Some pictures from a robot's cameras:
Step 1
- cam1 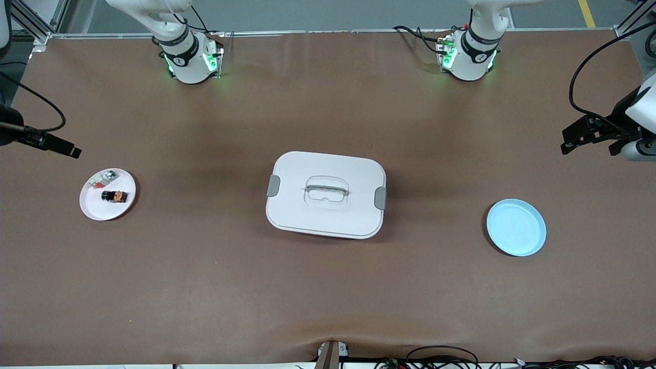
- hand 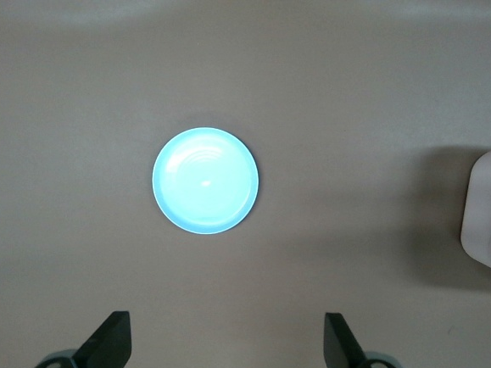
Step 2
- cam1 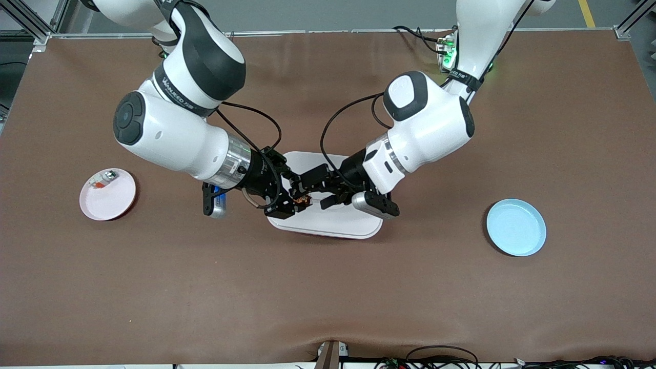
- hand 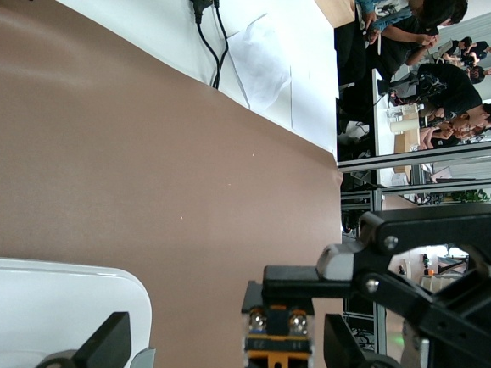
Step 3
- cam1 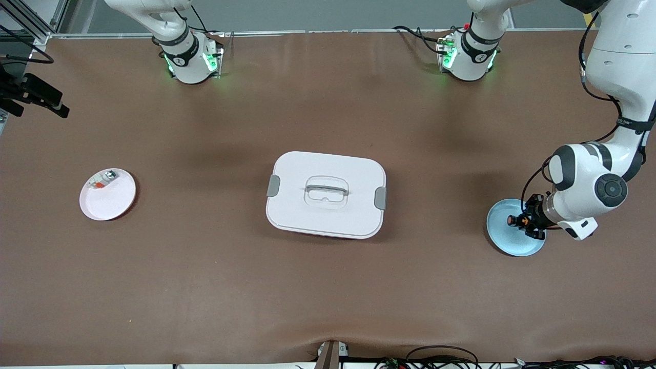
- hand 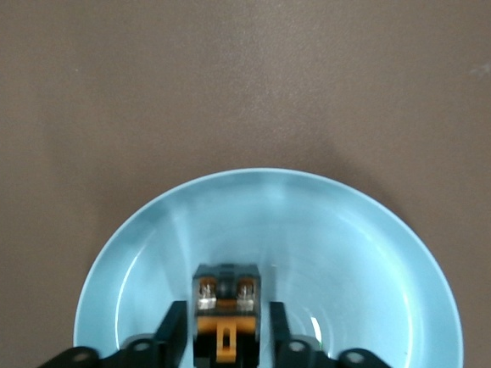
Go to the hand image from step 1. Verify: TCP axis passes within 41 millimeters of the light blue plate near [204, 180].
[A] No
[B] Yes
A
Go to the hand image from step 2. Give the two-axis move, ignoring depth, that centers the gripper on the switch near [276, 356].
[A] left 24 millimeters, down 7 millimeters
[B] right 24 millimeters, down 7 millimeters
B
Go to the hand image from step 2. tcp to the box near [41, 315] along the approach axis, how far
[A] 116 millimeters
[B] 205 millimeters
A
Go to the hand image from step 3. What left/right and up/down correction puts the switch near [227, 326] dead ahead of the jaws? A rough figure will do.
Right 3 millimeters, up 19 millimeters.
